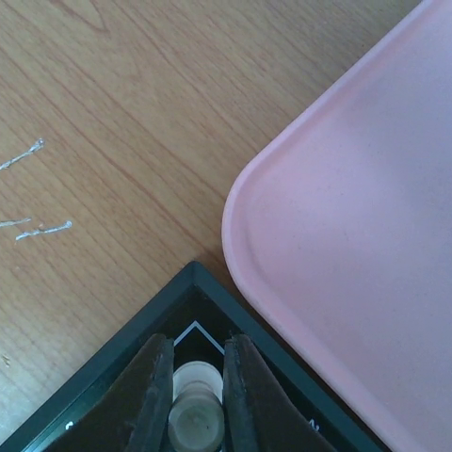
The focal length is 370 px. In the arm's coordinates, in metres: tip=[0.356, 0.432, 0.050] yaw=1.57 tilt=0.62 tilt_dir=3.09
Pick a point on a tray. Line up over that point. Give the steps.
Tray: at (366, 235)
Where the gripper would land: (199, 345)
Error right in the picture ≈ 0.062 m
Error up in the picture ≈ 0.037 m
Picture right, in the arm's axes = (cos(yaw), sin(yaw)) = (cos(1.57), sin(1.57)) = (0.001, 1.000)
Picture up, in the arm's axes = (-sin(yaw), cos(yaw)) = (-1.000, 0.001)
Move = error right * picture right + error up * picture up = 0.062 * (0.001, 1.000) + 0.037 * (-1.000, 0.001) = (-0.037, 0.062) m
Goal = tip + move = (0.356, 0.432) + (-0.037, 0.062) = (0.319, 0.494) m
Distance to move = sqrt((-0.037)^2 + 0.062^2) = 0.072 m
Lined up already (within 0.02 m)? 0.072 >= 0.02, so no
